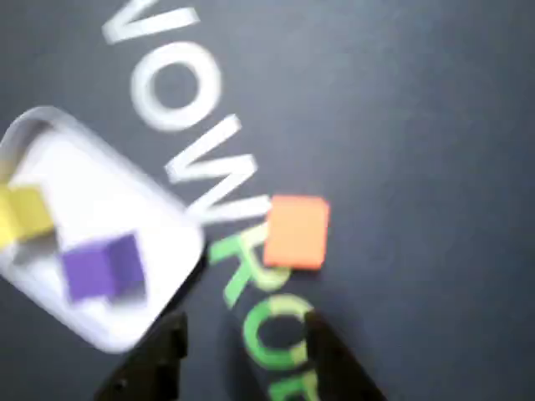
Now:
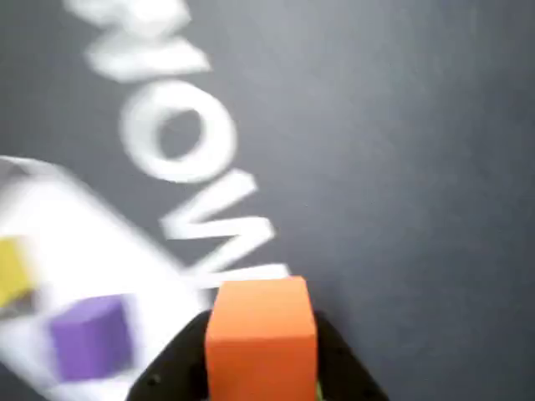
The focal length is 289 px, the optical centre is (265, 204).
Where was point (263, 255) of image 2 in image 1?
[249, 188]
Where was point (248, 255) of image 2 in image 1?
[237, 189]
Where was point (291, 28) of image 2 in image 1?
out of view
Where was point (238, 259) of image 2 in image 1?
[229, 194]
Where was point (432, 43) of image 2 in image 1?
out of view
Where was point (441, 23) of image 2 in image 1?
out of view
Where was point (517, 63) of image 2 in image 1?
out of view
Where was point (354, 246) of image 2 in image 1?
[329, 177]
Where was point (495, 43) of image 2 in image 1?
out of view
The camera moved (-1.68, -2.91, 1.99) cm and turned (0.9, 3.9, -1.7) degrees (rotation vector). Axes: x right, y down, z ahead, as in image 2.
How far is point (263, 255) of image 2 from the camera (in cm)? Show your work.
Match in image 1: (249, 188)
Lens distortion: small
Corrected for the turn = (249, 188) rotated by (-0.9, -3.9, 1.7) degrees = (230, 192)
Parallax in y = 192 - 255 = -63 px
Pixels from centre = 192 - 204 = -12 px
Depth = (focal length × move down - pixels from centre × move ahead) / parallax = (289 × (-2.91) - (-12) × 1.99) / (-63) = (-840.99 - (-23.88)) / (-63) = -817.11 / (-63) = 13.0 cm
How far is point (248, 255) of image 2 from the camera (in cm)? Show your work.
Match in image 1: (237, 189)
Lens distortion: small
Corrected for the turn = (237, 189) rotated by (-0.9, -3.9, 1.7) degrees = (217, 192)
Parallax in y = 192 - 255 = -63 px
Pixels from centre = 192 - 204 = -12 px
Depth = (focal length × move down - pixels from centre × move ahead) / parallax = (289 × (-2.91) - (-12) × 1.99) / (-63) = (-840.99 - (-23.88)) / (-63) = -817.11 / (-63) = 13.0 cm
